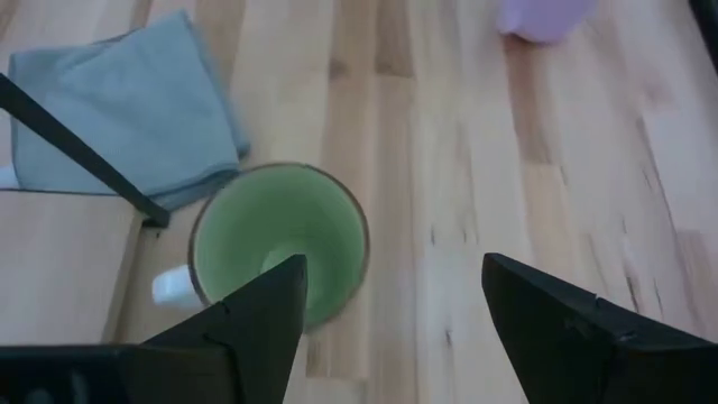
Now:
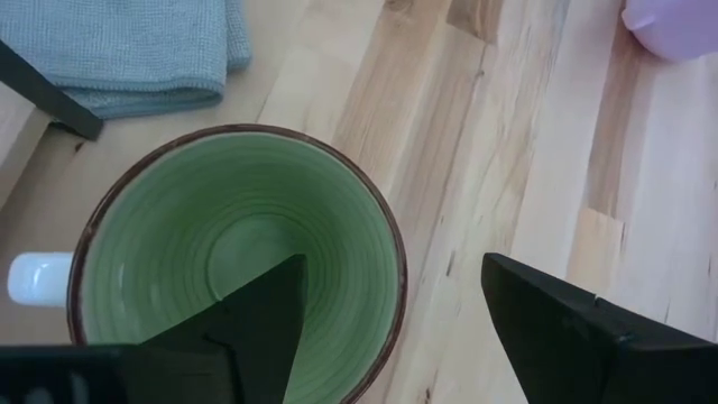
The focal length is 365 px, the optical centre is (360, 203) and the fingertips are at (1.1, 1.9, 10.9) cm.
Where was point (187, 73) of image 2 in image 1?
[214, 163]
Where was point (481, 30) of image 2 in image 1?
[401, 70]
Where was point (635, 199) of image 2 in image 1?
[562, 146]
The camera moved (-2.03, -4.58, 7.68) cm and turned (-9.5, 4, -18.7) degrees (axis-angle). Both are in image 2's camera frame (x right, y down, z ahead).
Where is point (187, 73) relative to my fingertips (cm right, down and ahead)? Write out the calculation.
In image 1: (214, 163)
Lens distortion: small
With the camera's turn undone = (214, 163) rotated by (9.5, -4, 18.7) degrees = (209, 46)
Disparity in y = 46 - 73 = -27 px
Pixels from centre = 46 - 203 = -157 px
Depth = (focal length × move down - pixels from centre × move ahead) / disparity = (365 × (-4.58) - (-157) × 7.68) / (-27) = (-1671.7 - (-1205.76)) / (-27) = -465.94 / (-27) = 17.3 cm
Right of the camera = (x - centre x) × depth / focal length = (187 - 360) × 17.3 / 365 = -8.2 cm
Down from the camera = (y - centre y) × depth / focal length = (73 - 203) × 17.3 / 365 = -6.2 cm
Offset = (right, down, depth) - fingertips = (-8.2, -6.2, 17.3) - (1.1, 1.9, 10.9) = (-9.3, -8.1, 6.4) cm
Between the fingers? no
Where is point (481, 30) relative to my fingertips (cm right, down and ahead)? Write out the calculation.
In image 1: (401, 70)
Lens distortion: small
With the camera's turn undone = (401, 70) rotated by (9.5, -4, 18.7) degrees = (431, 17)
Disparity in x = 431 - 481 = -50 px
Pixels from centre = 431 - 360 = 71 px
Depth = (focal length × move right - pixels from centre × move ahead) / disparity = (365 × (-2.03) - 71 × 7.68) / (-50) = (-740.95 - 545.28) / (-50) = -1286.23 / (-50) = 25.7 cm
Right of the camera ≈ 8.7 cm
Down from the camera ≈ -12.3 cm
Offset = (right, down, depth) - fingertips = (8.7, -12.3, 25.7) - (1.1, 1.9, 10.9) = (7.6, -14.2, 14.8) cm
Between the fingers? no
